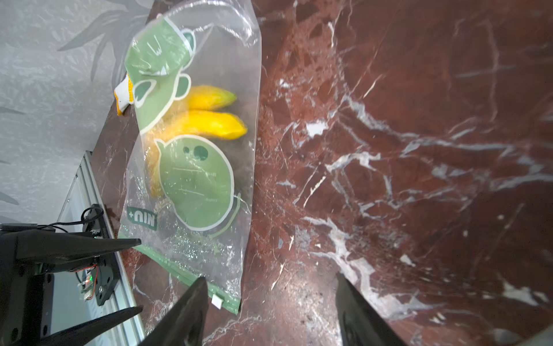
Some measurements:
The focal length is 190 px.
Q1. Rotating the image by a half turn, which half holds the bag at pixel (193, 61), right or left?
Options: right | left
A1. right

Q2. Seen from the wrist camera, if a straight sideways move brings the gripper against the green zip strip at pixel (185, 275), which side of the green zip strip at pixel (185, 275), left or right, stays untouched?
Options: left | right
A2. left

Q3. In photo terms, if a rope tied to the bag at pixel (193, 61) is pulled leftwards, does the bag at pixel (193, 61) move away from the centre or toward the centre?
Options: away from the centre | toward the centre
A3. away from the centre

